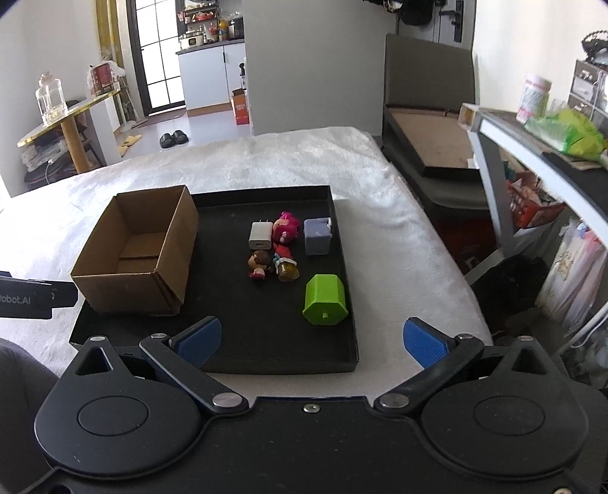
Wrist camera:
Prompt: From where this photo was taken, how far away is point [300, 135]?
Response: 788 millimetres

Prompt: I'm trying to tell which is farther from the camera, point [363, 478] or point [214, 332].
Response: point [214, 332]

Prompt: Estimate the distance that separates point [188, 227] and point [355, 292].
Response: 271 millimetres

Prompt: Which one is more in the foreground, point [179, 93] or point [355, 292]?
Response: point [355, 292]

